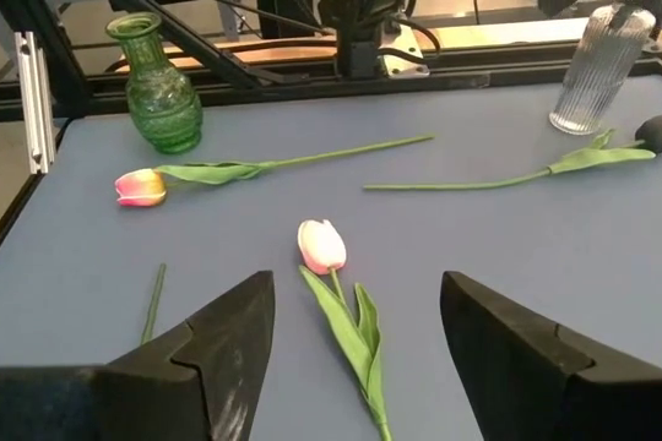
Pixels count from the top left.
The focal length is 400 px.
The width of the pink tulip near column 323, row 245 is 3.5 centimeters.
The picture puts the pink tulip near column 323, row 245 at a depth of 31.8 centimeters.
